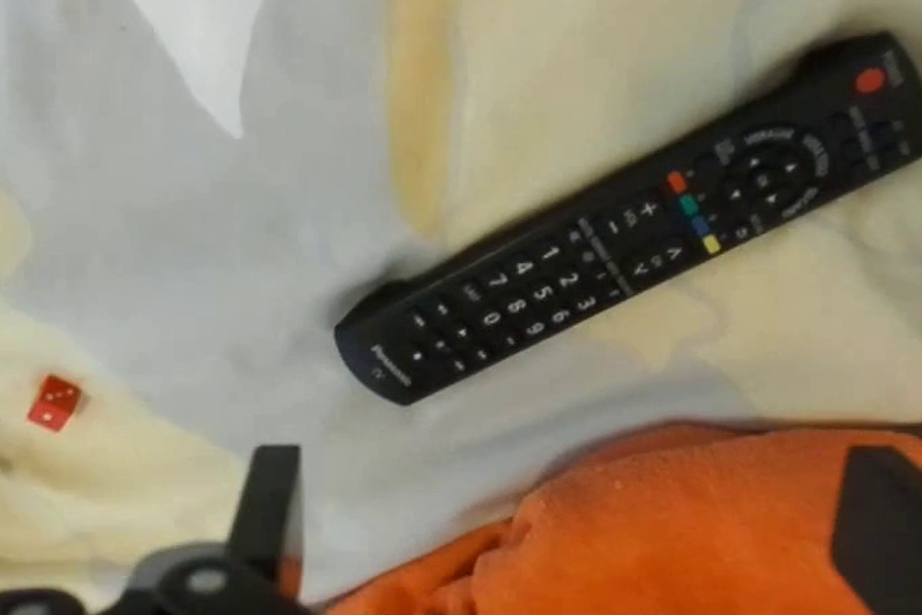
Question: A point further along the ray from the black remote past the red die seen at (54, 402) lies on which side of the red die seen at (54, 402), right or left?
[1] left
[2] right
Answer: 1

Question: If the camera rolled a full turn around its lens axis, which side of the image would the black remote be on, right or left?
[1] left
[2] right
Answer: 2

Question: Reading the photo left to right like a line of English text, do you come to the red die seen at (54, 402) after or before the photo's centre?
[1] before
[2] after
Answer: 1

